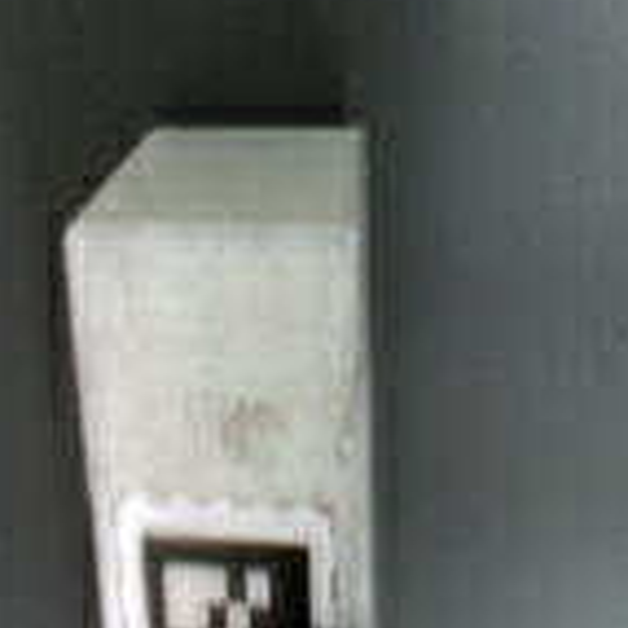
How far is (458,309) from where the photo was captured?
0.369 ft

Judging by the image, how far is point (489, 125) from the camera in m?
0.107

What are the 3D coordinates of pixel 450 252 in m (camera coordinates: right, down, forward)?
(0.022, -0.005, 0.111)

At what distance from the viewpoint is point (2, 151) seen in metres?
0.107

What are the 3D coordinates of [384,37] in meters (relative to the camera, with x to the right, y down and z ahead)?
(0.010, -0.023, 0.105)

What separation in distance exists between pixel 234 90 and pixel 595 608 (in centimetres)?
8.0

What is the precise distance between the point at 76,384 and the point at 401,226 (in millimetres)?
55

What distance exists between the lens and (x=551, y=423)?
0.117 metres

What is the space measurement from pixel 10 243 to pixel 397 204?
6.1 cm

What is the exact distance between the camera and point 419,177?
0.108 meters

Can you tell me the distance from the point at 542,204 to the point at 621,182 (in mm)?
12

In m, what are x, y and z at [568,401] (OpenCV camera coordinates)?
(0.042, 0.008, 0.116)

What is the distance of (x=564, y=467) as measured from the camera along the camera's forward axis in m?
0.118

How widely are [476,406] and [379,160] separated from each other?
0.029 meters

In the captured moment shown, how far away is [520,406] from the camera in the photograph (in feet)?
0.380

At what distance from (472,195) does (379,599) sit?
0.141 ft

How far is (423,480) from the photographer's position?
0.118 meters

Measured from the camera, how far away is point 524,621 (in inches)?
4.85
